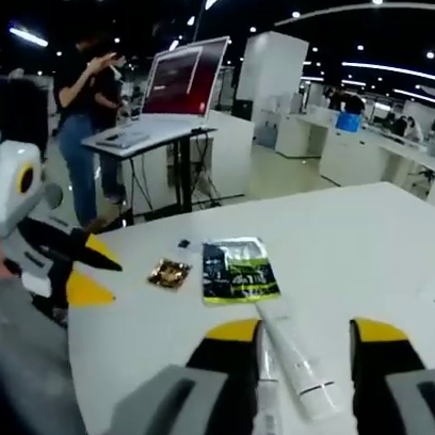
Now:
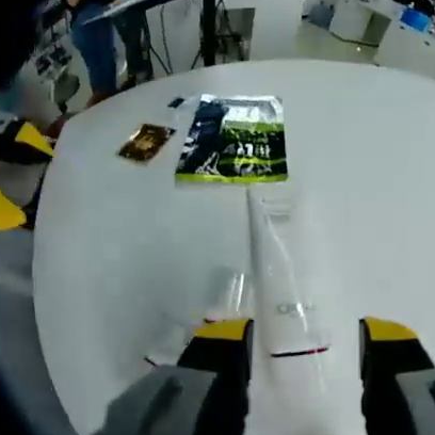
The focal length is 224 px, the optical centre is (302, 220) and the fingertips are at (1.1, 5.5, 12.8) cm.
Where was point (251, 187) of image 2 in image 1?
[257, 303]
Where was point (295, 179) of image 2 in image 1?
[286, 295]
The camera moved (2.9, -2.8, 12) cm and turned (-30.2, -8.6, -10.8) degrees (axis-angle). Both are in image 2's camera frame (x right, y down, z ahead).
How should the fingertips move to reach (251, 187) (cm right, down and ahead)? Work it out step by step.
Match in image 1: (257, 303)
Lens distortion: too large to triangulate
Depth by eye ≈ 21.5 cm
Right of the camera ≈ -5.1 cm
Down from the camera ≈ -3.3 cm
From the fingertips = (right, down, depth) - fingertips = (-5.1, -3.3, 21.5) - (1.1, 5.5, 12.8) = (-6.2, -8.8, 8.7) cm
Is that point where the fingertips would close? no
